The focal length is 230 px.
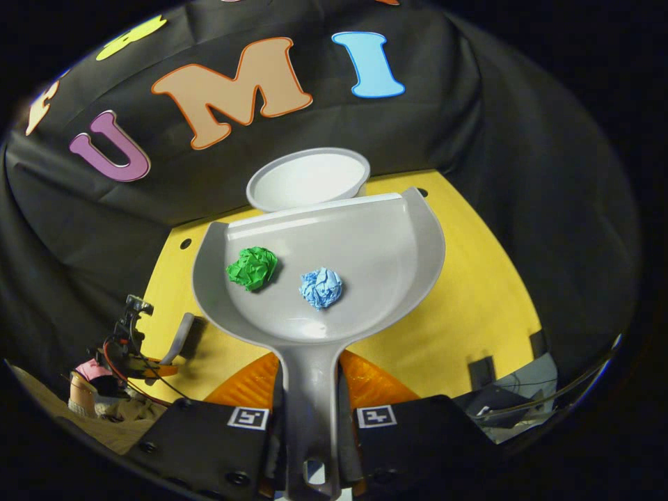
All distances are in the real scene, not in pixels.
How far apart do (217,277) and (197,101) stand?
16.45 inches

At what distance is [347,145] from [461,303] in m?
0.489

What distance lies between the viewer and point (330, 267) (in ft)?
0.572

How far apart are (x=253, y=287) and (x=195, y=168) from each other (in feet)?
1.475

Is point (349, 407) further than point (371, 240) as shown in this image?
No

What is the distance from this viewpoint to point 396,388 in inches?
3.31

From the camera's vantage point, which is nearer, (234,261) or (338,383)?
(338,383)

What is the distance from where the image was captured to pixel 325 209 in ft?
0.641

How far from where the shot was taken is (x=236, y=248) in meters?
0.195

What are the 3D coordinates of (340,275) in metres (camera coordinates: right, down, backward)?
(0.005, 0.022, -0.169)

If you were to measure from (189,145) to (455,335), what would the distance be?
68.6 cm

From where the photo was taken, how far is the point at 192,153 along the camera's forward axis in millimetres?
382

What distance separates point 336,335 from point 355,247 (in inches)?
3.11

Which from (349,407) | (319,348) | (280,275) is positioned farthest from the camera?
(280,275)

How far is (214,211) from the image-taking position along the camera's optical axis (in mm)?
562

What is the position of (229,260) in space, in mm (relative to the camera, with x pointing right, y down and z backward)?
(-95, 10, -188)

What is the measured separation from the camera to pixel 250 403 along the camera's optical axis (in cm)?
7.0

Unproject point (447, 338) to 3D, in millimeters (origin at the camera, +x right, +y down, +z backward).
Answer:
(205, 171, -327)

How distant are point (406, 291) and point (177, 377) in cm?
46.1

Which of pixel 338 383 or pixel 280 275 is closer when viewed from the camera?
pixel 338 383

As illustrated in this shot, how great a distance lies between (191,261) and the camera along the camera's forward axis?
1.621ft

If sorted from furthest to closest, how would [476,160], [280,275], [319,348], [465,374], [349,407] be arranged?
1. [476,160]
2. [465,374]
3. [280,275]
4. [319,348]
5. [349,407]

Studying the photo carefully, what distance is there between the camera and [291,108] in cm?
37.9
